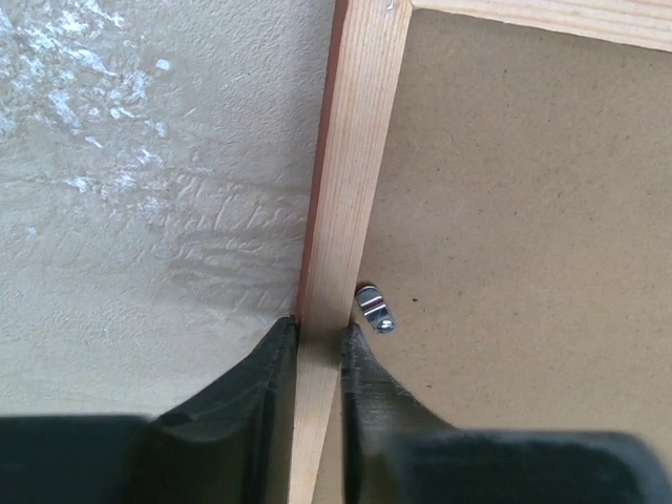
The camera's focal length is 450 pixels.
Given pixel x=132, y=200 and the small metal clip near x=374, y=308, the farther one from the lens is the small metal clip near x=374, y=308.
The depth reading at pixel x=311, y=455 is 170 mm.
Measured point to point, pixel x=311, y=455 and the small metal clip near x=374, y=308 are 66 mm apart.
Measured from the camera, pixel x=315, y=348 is 145 mm away.
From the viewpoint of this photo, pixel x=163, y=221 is 132 mm away.
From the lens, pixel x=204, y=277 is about 143 mm away.
